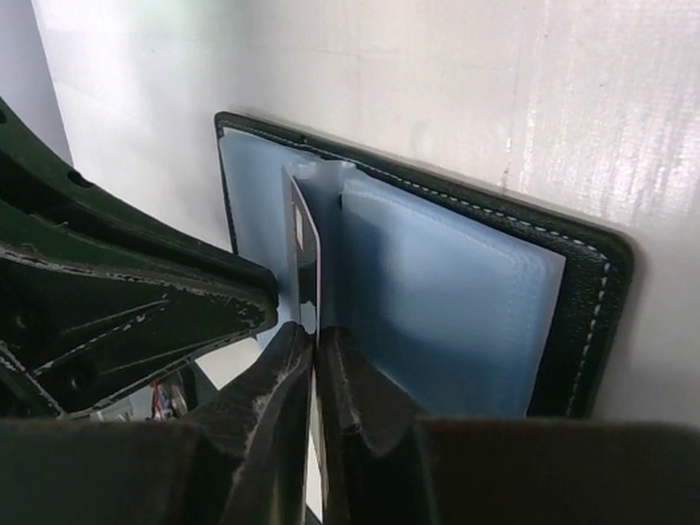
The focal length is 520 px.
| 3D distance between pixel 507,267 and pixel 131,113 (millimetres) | 286 |
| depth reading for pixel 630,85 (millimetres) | 84 |
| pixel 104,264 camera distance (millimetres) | 155 |
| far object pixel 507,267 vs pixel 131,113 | pixel 131,113 |
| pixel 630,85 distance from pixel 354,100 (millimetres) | 72 |
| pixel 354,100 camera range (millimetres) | 140 |
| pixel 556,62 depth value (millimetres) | 92 |
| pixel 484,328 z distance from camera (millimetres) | 115 |
